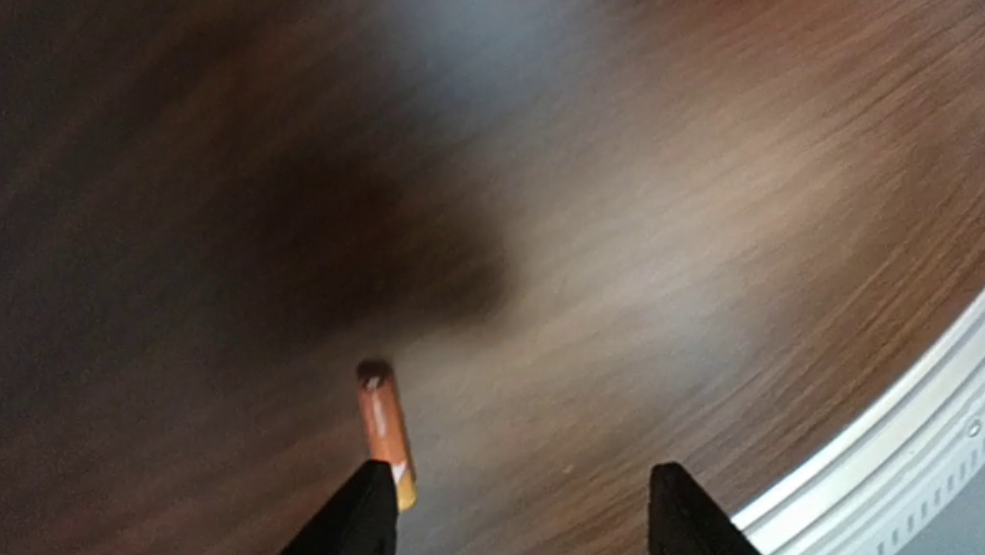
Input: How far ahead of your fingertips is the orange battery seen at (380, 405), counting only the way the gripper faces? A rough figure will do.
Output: 4 centimeters
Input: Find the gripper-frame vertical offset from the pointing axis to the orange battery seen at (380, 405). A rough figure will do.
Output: 2 centimeters down
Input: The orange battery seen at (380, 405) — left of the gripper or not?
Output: Yes
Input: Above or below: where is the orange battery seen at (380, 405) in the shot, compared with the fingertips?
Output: Above
